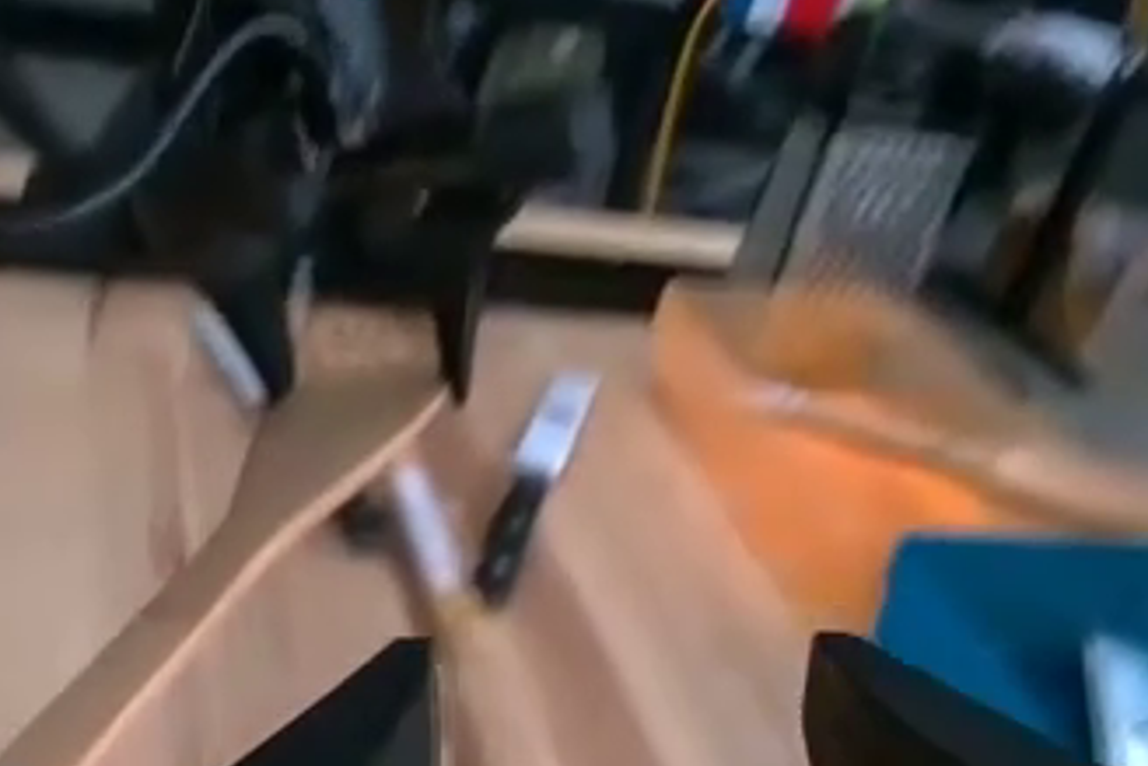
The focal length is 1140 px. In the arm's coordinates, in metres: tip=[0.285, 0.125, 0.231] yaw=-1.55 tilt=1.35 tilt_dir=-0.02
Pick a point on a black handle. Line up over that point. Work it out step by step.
Black handle: pixel (505, 540)
Going straight down, the gripper lands: below the image
Gap right in the image ~ 0.013 m
Gap up in the image ~ 0.352 m
Image right, in the arm's axes = (cos(yaw), sin(yaw)) = (cos(-1.55), sin(-1.55)) = (0.021, -1.000)
Image up, in the arm's axes = (-sin(yaw), cos(yaw)) = (1.000, 0.021)
Move = gap right * image right + gap up * image up = 0.013 * (0.021, -1.000) + 0.352 * (1.000, 0.021) = (0.352, -0.006) m
Goal = tip + move = (0.285, 0.125) + (0.352, -0.006) = (0.637, 0.119) m
Distance to move = sqrt(0.352**2 + (-0.006)**2) = 0.352 m
Lined up before the move (within 0.02 m)? 0.352 >= 0.02, so no
